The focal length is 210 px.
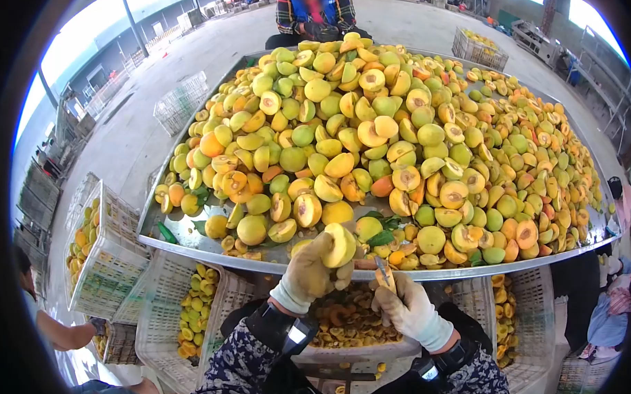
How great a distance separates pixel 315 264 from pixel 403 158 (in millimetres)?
289

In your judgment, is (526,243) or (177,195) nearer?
(526,243)

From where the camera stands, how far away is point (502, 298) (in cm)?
52.8

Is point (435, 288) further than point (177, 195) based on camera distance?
Yes

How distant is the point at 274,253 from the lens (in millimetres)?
453

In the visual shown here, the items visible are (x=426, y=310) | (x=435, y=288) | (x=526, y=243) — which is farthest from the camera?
(x=435, y=288)

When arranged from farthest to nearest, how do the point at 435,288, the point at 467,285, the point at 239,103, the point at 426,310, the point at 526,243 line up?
the point at 435,288 > the point at 467,285 > the point at 239,103 > the point at 526,243 > the point at 426,310

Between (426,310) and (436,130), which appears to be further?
(436,130)

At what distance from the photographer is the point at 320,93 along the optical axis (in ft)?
1.56

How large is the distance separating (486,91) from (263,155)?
1.03 m

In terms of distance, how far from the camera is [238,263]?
406 millimetres

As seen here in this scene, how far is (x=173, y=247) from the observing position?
43.5 cm

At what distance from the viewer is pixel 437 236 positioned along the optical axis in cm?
37.8

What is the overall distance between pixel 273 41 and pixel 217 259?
3.919 feet

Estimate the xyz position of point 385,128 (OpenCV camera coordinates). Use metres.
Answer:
(0.146, -0.149, 0.419)

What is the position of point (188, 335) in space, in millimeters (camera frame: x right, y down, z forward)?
(-567, 587, 648)

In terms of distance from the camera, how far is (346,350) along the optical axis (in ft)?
1.66

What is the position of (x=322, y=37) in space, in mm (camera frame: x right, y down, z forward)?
(13, -782, 823)

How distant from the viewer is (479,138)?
1.445ft

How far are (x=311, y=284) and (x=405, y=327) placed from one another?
0.15 metres

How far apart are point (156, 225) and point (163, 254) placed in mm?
194

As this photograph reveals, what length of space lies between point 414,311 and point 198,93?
1856mm

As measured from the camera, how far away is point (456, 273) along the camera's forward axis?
0.33 m
